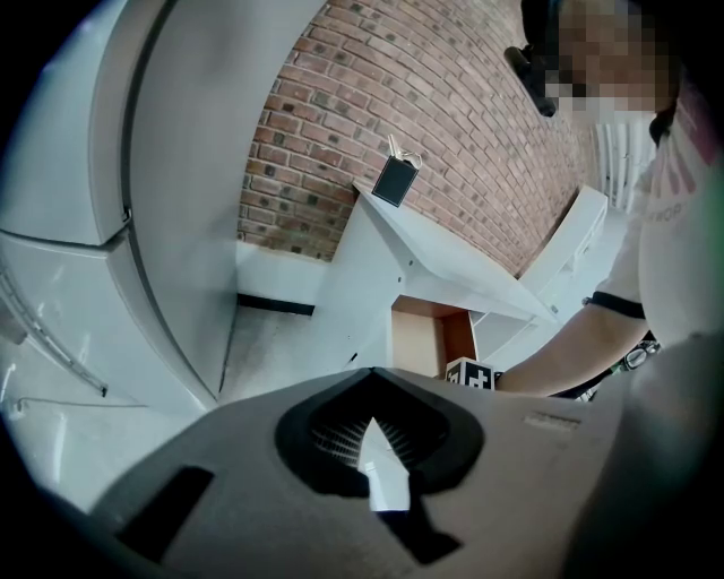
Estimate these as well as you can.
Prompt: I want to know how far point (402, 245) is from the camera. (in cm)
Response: Around 27.4 centimetres

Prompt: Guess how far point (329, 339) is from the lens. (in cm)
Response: Around 54.5 centimetres

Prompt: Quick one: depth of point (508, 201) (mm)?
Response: Around 807 millimetres

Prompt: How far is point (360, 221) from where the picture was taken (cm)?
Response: Around 49.5 centimetres

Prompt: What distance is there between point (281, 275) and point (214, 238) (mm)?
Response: Around 410 millimetres

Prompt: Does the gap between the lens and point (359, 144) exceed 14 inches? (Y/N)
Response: Y

